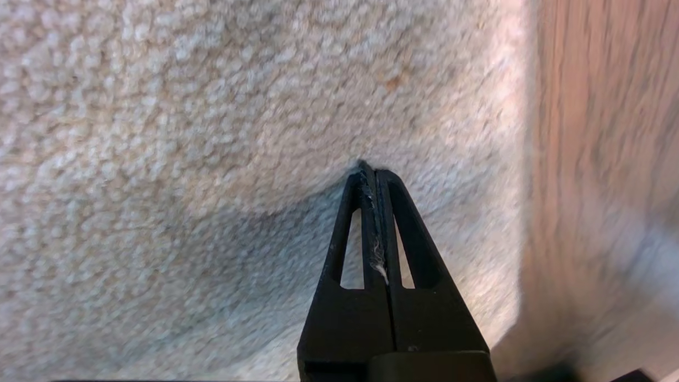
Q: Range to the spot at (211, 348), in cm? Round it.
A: Close to 14 cm.
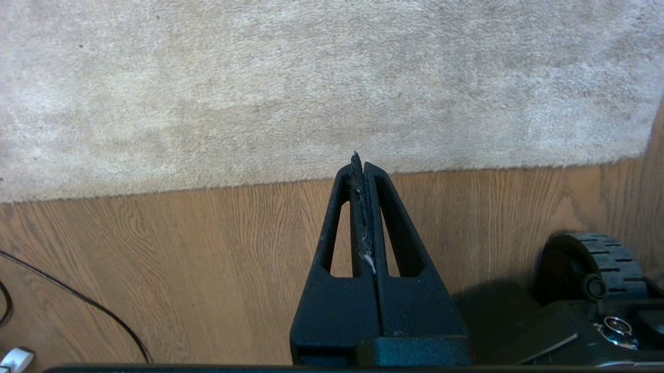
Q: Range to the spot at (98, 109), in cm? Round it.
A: Close to 47 cm.
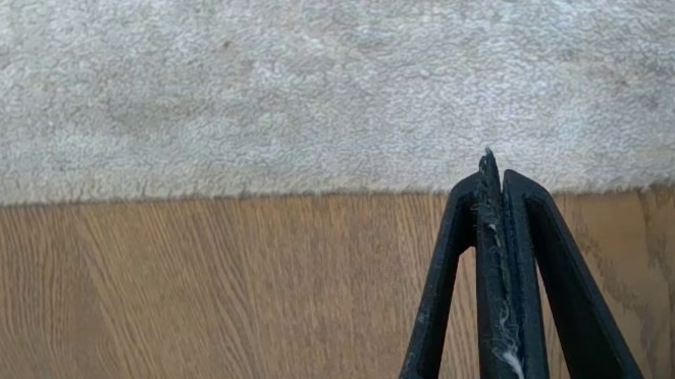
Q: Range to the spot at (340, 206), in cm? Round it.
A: Close to 51 cm.
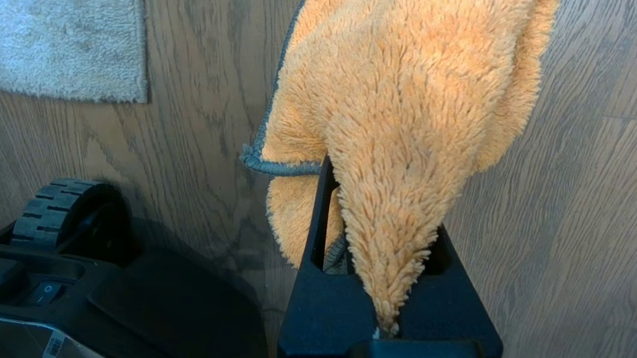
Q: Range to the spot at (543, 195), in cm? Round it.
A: Close to 48 cm.
